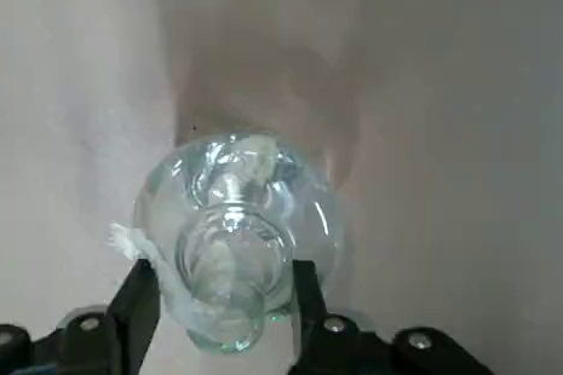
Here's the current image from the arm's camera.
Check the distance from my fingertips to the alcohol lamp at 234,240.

0.5 inches

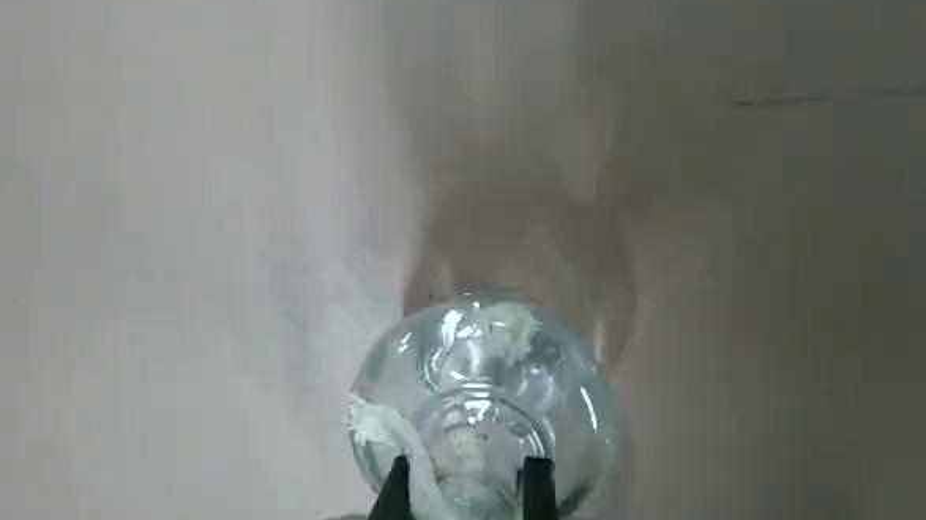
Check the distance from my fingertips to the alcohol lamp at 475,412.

0.8 inches

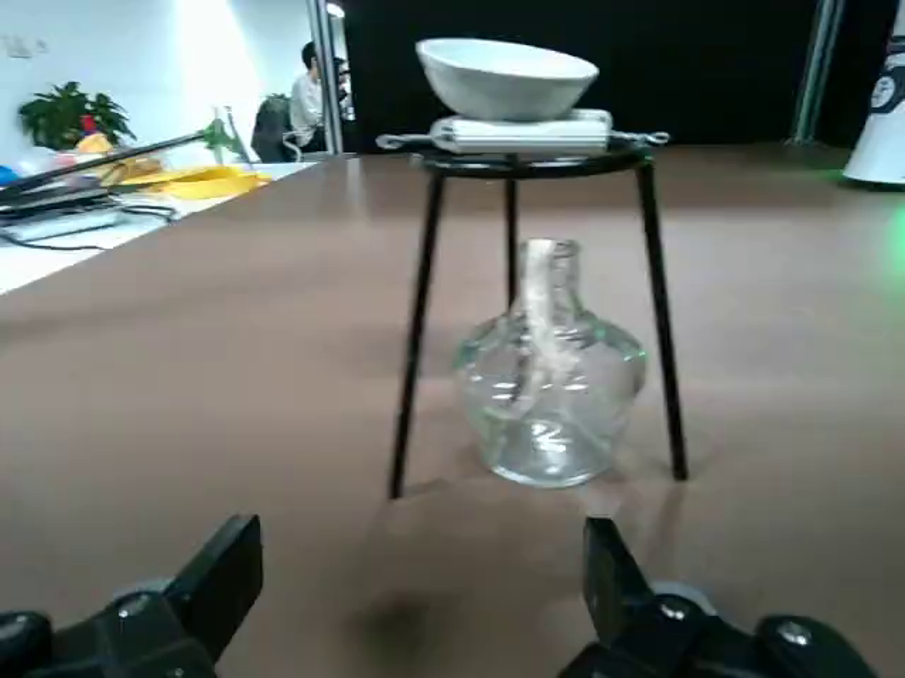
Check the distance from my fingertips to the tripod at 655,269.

4.8 inches

